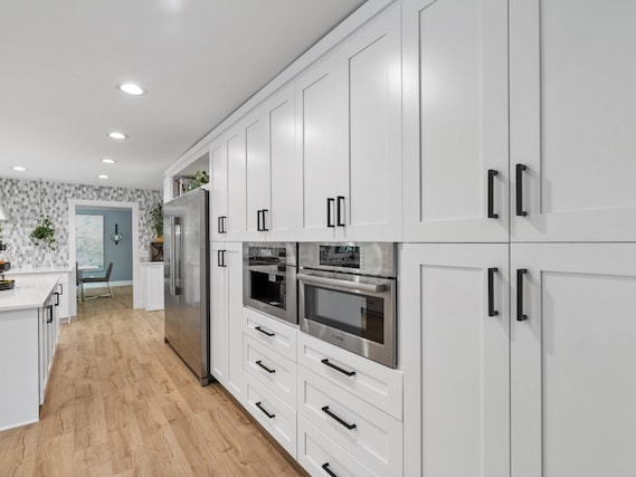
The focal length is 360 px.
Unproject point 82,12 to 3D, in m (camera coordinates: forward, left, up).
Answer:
(1.63, 1.06, 1.02)

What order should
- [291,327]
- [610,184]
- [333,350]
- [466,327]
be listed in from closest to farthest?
[610,184] → [466,327] → [333,350] → [291,327]

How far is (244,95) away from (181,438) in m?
2.40

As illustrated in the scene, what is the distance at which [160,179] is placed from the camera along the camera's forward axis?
611 centimetres

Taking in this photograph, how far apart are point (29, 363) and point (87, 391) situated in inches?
27.1

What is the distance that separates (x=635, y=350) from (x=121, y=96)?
3013 millimetres

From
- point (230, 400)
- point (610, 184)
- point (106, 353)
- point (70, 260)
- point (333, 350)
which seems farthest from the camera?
point (70, 260)

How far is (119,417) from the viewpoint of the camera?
2.74 metres

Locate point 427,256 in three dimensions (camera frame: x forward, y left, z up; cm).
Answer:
(130, -40, -6)

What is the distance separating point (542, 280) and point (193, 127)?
3083 millimetres

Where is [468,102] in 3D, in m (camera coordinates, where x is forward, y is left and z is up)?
(1.16, -0.49, 0.44)

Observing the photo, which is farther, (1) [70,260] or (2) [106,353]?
(1) [70,260]

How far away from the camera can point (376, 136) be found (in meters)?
1.50

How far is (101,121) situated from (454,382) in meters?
3.31

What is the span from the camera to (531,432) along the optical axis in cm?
100

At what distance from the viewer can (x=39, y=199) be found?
659cm

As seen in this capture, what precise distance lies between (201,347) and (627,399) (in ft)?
10.3

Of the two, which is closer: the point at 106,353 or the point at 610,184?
the point at 610,184

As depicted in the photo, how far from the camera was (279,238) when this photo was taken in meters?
2.22

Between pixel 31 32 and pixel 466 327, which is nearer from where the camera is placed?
pixel 466 327

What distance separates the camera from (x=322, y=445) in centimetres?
184

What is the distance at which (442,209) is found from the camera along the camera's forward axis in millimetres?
1246

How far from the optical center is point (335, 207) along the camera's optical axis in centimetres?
171
